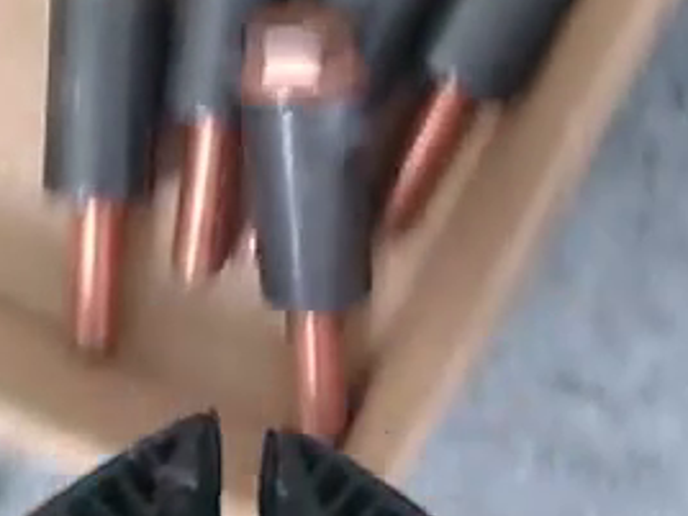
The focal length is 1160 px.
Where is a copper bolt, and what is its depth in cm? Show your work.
Pixel: (447, 114)
Endpoints: (385, 227), (461, 90)
Span in the image = √((461 - 385)² + (227 - 90)²) = 157 px
True span ≈ 2.7 cm
Distance from the camera = focal length × true span / span in the image = 1160 × 2.7 / 157 = 19.9 cm
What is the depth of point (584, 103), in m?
0.170
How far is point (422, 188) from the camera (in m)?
0.201
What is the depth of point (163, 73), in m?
0.197
